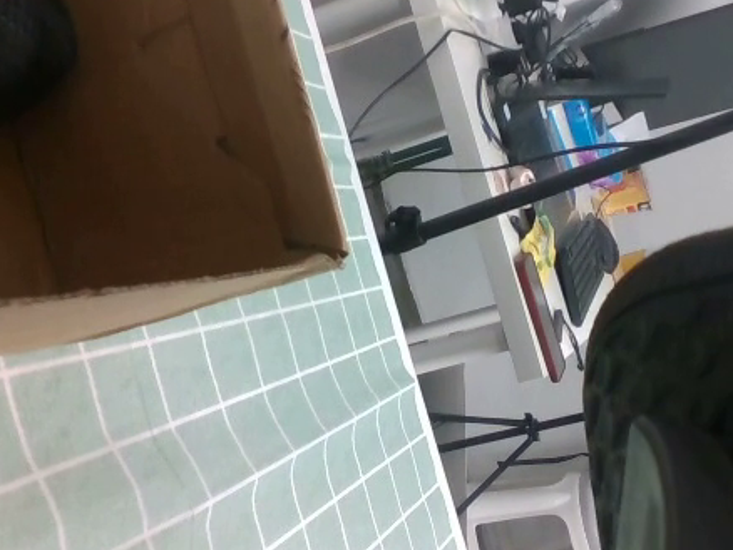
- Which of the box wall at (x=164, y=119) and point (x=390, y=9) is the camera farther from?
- I'd go with point (x=390, y=9).
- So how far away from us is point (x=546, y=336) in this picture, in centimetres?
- 110.6 cm from the camera.
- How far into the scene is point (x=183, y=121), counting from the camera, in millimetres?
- The depth is 364 mm.
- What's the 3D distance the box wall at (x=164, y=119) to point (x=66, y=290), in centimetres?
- That's roughly 7.6 cm.
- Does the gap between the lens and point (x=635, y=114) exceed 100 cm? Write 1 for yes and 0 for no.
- 1
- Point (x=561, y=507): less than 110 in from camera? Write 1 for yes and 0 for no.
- 1
